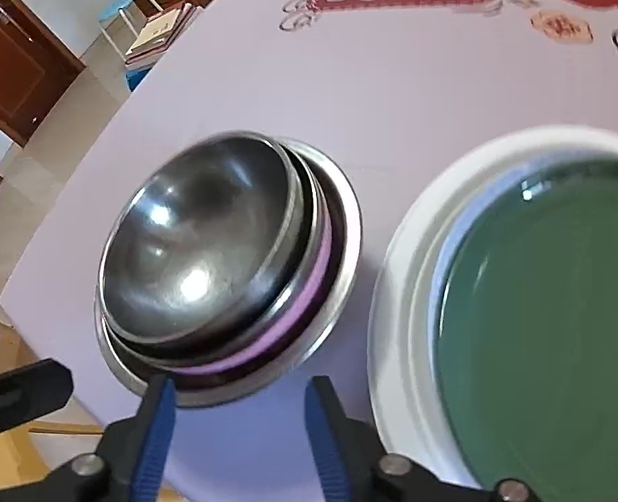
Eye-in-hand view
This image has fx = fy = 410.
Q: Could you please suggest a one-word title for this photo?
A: Bowls
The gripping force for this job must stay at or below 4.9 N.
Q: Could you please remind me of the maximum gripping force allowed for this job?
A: The maximum gripping force allowed is 4.9 N.
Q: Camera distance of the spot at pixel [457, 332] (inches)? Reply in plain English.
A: About 6.2 inches from the camera.
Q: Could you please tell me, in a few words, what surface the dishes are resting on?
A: A pale lavender tabletop
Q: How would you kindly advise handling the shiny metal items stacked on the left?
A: Grip the rim gently
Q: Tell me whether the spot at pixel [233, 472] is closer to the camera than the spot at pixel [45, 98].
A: Yes
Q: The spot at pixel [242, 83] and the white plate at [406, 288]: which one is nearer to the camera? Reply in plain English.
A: The nearer one is the white plate at [406, 288].
